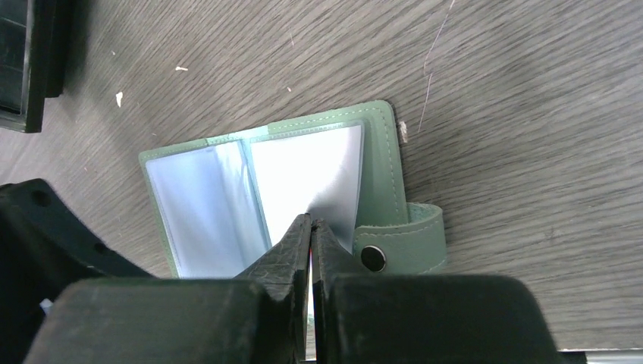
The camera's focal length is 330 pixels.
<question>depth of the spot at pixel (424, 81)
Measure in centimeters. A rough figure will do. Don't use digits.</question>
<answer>twelve centimetres</answer>
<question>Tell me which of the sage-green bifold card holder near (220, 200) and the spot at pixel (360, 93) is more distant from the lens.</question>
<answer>the sage-green bifold card holder near (220, 200)</answer>
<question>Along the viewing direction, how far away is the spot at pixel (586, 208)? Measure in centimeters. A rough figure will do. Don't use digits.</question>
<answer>ten centimetres</answer>
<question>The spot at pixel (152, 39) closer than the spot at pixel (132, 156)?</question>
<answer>yes</answer>
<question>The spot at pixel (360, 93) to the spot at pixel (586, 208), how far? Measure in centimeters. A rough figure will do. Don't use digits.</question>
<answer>eight centimetres</answer>
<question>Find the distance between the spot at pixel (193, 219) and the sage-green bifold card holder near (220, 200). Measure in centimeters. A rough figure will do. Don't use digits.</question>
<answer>three centimetres</answer>
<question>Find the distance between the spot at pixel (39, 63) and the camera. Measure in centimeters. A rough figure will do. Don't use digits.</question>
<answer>nineteen centimetres</answer>
